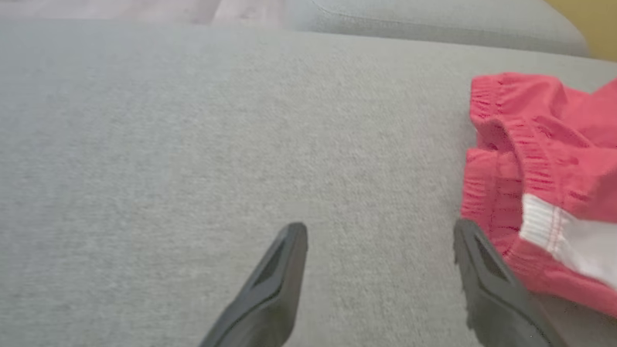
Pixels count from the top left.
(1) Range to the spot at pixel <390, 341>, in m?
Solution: Maybe 0.155 metres.
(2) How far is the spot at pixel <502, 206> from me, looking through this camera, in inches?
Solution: The camera is 7.0 inches from the spot at pixel <502, 206>.
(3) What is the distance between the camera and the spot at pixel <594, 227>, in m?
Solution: Depth: 0.153 metres.
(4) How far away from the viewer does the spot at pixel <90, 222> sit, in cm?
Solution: The spot at pixel <90, 222> sits about 19.8 centimetres away.
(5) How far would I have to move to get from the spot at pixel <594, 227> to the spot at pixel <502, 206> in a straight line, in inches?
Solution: I'd say 1.7 inches.
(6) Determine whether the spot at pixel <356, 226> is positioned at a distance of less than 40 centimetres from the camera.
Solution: Yes
